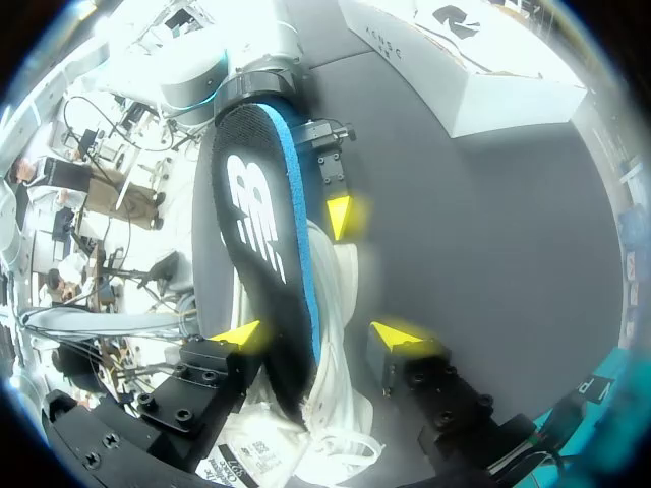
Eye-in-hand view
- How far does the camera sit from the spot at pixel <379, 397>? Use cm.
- 17.3cm
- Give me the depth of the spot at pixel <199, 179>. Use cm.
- 31.5cm
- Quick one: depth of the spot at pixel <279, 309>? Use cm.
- 10.6cm
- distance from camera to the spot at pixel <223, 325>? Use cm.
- 25.0cm
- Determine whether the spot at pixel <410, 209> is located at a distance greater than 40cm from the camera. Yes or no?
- No
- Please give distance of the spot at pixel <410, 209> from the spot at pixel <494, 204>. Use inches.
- 3.8in
